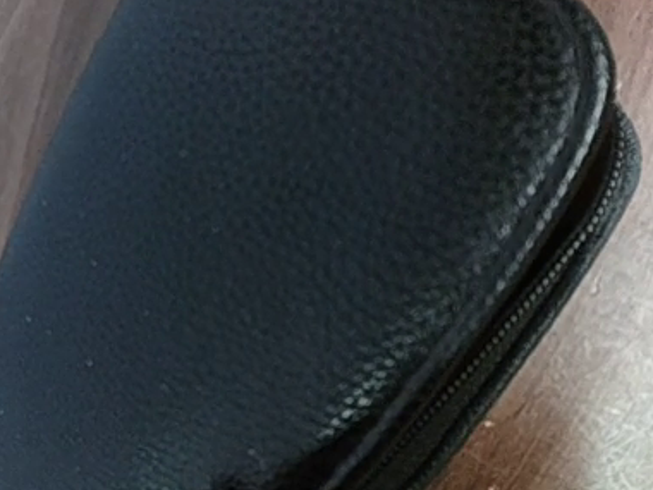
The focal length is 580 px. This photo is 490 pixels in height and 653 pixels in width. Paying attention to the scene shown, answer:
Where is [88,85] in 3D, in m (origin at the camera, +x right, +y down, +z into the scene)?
(-0.047, -0.032, 0.104)

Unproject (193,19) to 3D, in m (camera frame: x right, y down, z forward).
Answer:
(-0.022, -0.039, 0.092)

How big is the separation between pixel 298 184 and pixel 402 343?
1.03 inches

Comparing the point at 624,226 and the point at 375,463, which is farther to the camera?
the point at 624,226

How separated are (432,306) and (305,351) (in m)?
0.02

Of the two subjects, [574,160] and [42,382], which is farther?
[42,382]

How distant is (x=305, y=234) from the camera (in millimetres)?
80

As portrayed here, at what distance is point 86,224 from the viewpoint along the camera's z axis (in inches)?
3.92

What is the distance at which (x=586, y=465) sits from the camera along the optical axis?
10.8 centimetres

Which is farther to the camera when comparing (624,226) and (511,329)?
(624,226)

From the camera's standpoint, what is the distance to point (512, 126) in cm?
6.8

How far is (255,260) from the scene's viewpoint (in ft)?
0.27

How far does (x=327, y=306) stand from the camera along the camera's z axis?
78 mm

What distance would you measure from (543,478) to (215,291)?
8.0 centimetres

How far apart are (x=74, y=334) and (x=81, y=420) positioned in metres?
0.02

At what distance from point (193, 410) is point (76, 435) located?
3.2cm

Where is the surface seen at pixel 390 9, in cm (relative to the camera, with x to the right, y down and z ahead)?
(1.0, -3.3, 7.6)

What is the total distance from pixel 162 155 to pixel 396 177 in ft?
0.14

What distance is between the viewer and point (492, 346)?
0.08m

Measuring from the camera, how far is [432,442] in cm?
8.2

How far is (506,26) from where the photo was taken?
0.226ft
